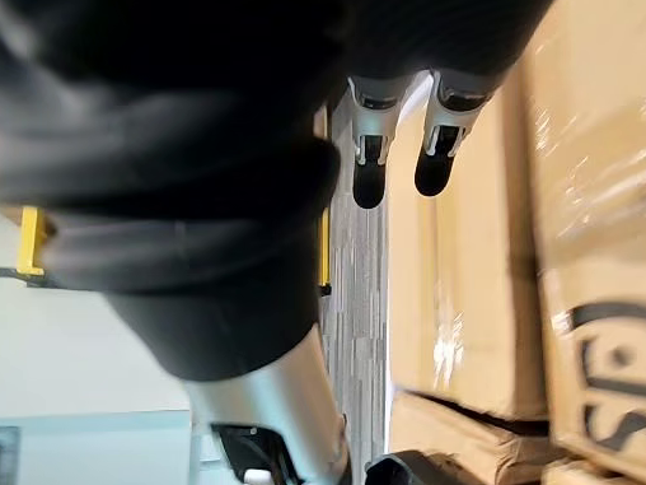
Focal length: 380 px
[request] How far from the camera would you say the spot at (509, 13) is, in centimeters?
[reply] Close to 7.4cm.
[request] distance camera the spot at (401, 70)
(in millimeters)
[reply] Estimated at 87mm.
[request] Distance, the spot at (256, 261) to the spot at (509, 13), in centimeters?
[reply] They're about 6.7cm apart.
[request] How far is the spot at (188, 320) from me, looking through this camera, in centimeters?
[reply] The camera is 7.1cm from the spot at (188, 320).
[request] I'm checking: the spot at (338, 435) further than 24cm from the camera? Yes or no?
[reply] No.
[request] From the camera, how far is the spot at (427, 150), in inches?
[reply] 6.3in.
